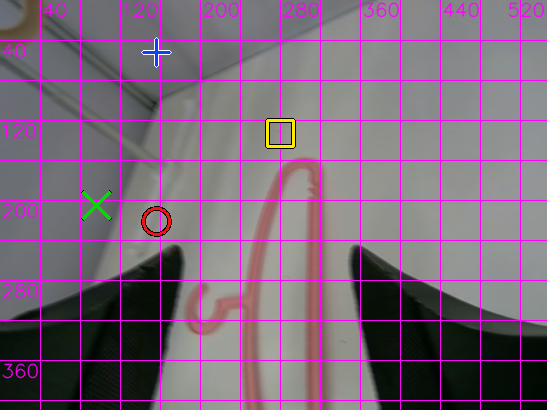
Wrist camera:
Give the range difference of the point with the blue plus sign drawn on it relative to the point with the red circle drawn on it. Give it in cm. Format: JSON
{"value_cm": 14.6}
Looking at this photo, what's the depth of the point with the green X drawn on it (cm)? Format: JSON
{"value_cm": 80.2}
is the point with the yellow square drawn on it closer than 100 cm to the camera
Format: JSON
{"value": true}
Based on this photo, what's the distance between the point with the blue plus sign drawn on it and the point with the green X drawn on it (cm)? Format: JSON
{"value_cm": 39.7}
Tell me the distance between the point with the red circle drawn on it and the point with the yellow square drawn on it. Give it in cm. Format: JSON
{"value_cm": 30.2}
